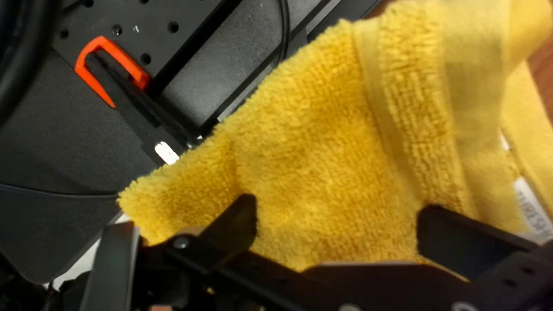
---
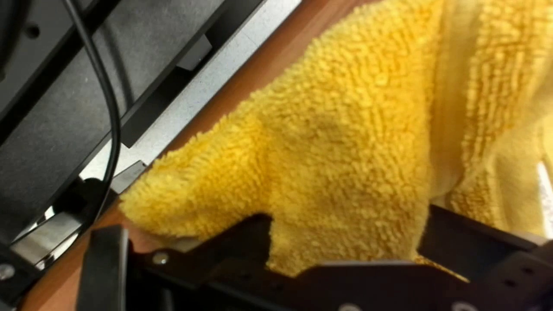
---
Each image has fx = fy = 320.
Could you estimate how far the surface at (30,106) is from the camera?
Roughly 15.7cm from the viewpoint.
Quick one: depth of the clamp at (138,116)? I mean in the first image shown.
Close to 18.6cm.
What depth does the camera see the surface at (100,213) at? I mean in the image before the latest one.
22.6cm or so.
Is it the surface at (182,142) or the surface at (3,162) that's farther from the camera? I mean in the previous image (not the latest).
The farther one is the surface at (3,162).
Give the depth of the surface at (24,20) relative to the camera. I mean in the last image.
It's roughly 13.9cm from the lens.
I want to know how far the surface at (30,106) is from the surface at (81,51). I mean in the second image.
About 3.8cm.
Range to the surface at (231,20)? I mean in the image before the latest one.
That's 19.4cm.
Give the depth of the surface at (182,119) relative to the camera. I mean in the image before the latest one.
20.5cm.
